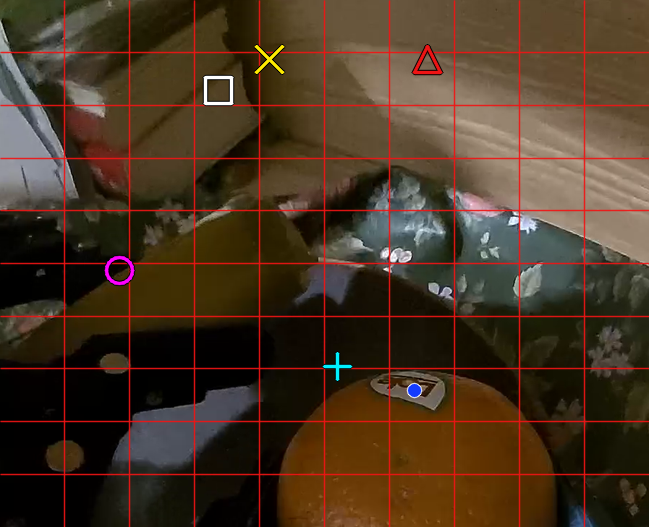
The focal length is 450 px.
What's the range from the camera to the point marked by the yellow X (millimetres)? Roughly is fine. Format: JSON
{"estimate_mm": 258}
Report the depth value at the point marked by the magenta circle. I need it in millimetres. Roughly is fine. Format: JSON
{"estimate_mm": 128}
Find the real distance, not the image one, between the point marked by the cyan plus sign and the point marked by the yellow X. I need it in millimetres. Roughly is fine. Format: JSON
{"estimate_mm": 199}
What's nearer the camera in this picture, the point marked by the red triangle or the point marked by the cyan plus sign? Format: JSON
{"estimate": "point marked by the cyan plus sign"}
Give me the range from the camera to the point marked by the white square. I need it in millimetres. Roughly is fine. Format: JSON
{"estimate_mm": 263}
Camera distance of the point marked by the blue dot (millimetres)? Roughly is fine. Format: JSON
{"estimate_mm": 90}
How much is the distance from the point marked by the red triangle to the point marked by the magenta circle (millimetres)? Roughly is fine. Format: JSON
{"estimate_mm": 159}
